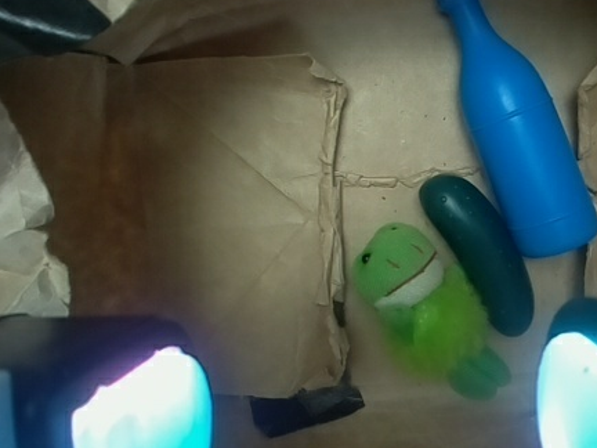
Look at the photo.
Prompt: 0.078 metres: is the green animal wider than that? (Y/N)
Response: N

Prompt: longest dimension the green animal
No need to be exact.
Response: Around 0.08 metres long.

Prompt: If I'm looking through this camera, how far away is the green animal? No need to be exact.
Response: Roughly 0.17 metres from the viewpoint.

